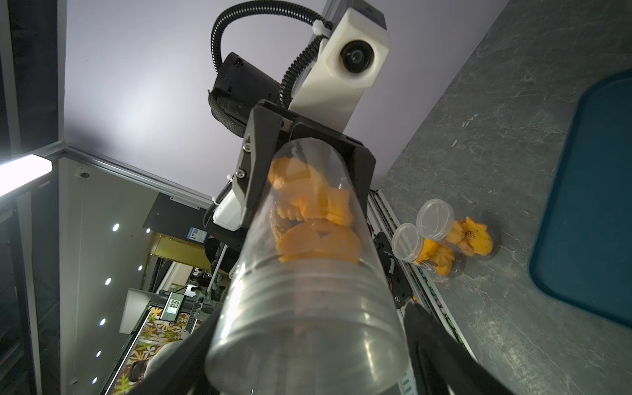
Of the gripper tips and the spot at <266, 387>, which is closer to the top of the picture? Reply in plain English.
The gripper tips are closer to the top edge than the spot at <266, 387>.

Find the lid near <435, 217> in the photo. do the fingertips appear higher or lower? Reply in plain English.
The fingertips are lower in the photo.

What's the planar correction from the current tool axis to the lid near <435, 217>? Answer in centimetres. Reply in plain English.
The sideways and vertical offset from the gripper's axis to the lid near <435, 217> is 18.8 centimetres to the right and 10.6 centimetres down.

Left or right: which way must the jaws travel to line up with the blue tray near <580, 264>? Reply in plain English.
Aligning the TCP with the blue tray near <580, 264> requires a shift to the right.

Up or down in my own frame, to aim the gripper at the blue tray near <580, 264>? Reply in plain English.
To aim directly at the blue tray near <580, 264>, the end effector must shift, in its own frame, down.

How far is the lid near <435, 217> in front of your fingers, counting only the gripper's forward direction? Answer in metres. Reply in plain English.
The approach depth from the fingertips to the lid near <435, 217> is about 0.243 metres.

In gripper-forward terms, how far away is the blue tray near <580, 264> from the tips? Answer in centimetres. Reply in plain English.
Projected onto the approach axis, the distance from the fingertips to the blue tray near <580, 264> comes to 15.2 centimetres.

